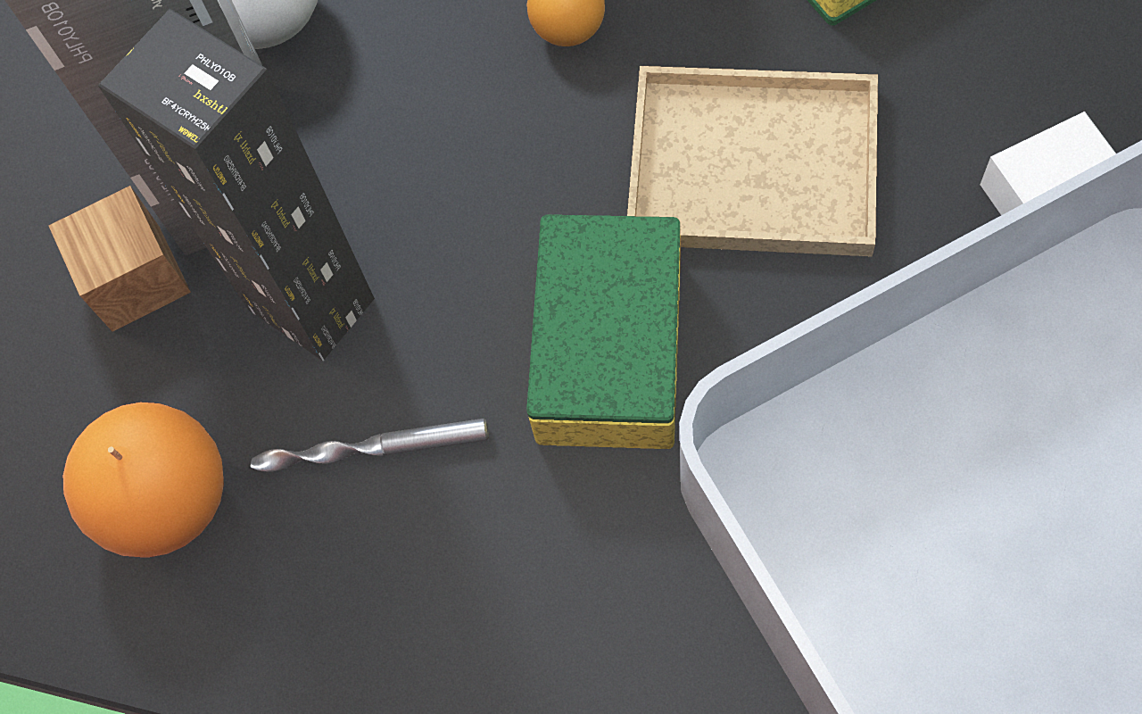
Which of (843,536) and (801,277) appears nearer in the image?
(843,536)

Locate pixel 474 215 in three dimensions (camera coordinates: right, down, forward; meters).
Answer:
(-0.047, -0.068, 0.712)

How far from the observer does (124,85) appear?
51.9 cm

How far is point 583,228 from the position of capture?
659mm

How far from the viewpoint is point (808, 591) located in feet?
2.06

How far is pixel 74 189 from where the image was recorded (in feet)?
2.41

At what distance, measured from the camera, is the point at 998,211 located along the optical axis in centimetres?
69.2

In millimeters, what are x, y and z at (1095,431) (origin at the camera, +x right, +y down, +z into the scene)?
(229, 33, 647)

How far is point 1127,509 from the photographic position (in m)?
0.63

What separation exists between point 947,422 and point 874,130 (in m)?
0.14

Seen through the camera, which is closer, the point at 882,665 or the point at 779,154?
the point at 882,665

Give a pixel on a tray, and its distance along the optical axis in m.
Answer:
(758, 158), 0.709 m

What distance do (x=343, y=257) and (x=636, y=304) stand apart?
130mm

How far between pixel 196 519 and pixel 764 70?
34.6 cm

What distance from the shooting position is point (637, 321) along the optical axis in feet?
2.10

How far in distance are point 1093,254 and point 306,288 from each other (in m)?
0.36

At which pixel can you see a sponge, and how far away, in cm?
[605,332], 64.0 cm

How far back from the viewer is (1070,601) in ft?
2.03

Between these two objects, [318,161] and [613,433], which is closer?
[613,433]
